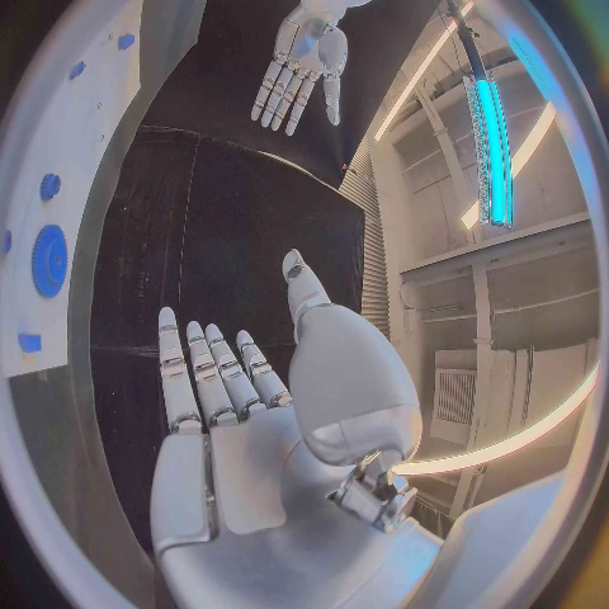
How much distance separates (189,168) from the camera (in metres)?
0.573

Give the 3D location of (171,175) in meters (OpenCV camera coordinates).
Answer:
(-0.544, -0.441, 0.535)

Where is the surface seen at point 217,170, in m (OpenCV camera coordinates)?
(-0.364, -0.479, 0.629)

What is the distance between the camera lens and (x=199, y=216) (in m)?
0.611

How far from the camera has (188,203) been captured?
0.585m

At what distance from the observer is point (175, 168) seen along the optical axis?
0.539 m

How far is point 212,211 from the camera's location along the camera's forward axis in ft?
2.077

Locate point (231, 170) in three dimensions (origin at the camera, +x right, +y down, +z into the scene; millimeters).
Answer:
(-308, -489, 658)

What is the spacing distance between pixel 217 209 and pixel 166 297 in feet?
1.180

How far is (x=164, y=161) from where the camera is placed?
0.504 metres

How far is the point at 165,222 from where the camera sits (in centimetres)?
54.8

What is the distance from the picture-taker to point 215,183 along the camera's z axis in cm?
62.9

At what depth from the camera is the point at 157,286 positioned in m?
0.543
